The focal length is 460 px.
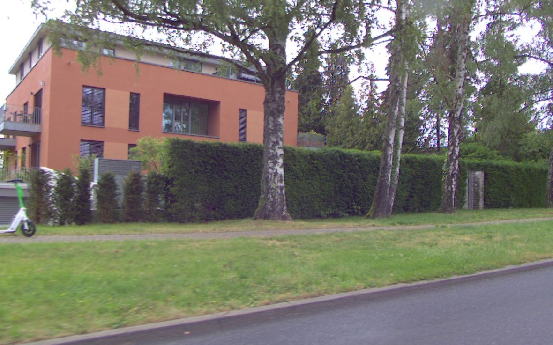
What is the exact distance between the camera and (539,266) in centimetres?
858

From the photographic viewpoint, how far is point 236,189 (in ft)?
52.2

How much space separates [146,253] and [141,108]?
21.6 meters

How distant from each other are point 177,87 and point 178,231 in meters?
20.3

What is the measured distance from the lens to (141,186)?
1448 centimetres

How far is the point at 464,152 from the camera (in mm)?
30509

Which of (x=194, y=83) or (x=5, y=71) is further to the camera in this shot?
(x=5, y=71)

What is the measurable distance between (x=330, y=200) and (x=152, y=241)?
466 inches

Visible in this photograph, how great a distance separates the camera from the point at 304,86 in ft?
164

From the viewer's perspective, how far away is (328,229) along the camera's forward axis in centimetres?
1063

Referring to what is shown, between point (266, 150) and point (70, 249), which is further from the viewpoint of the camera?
point (266, 150)

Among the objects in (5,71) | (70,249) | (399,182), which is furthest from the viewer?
(5,71)

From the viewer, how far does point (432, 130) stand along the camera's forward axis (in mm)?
35789

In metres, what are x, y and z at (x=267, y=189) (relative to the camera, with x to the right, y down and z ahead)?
(-0.30, 0.51, 14.14)

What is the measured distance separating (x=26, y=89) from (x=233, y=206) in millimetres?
20623

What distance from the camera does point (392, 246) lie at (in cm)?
881

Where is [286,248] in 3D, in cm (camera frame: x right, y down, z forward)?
(15, 125, 795)

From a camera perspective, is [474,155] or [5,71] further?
[5,71]

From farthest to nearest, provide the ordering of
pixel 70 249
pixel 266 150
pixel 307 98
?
pixel 307 98 → pixel 266 150 → pixel 70 249

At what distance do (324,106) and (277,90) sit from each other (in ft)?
112

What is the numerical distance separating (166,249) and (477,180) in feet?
76.5

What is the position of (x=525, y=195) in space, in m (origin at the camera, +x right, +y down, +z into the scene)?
(14.98, 1.37, 30.22)

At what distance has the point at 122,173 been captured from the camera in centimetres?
1676
